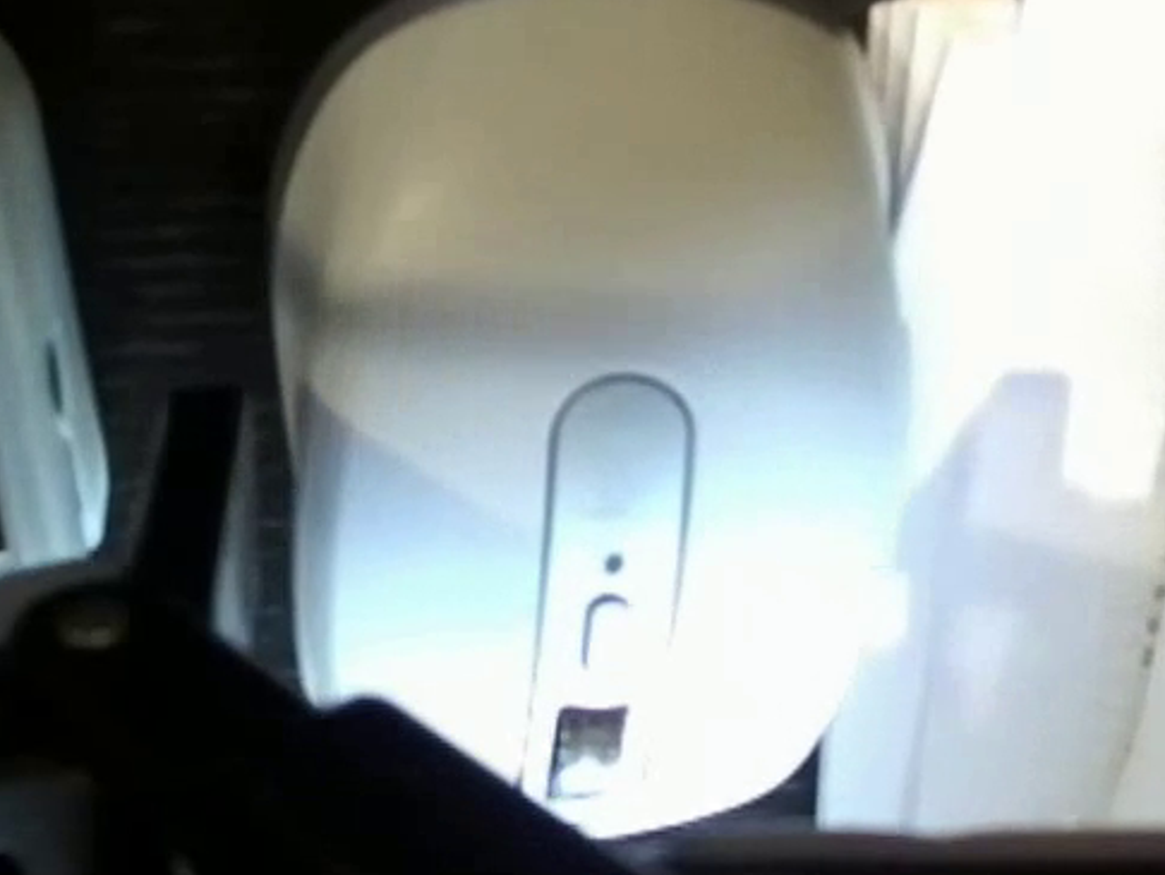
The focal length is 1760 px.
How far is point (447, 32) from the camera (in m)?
0.16
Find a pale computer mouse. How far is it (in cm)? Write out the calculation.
Position in the image: (583, 293)
Endpoints: (287, 409), (904, 367)
Apparent size = √((904 − 287)² + (409 − 367)²) = 618 px
Actual size ≈ 5.8 cm
Depth = focal length × actual size / apparent size = 1760 × 5.8 / 618 = 16.5 cm
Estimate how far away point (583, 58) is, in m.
0.15
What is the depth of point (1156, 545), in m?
0.20
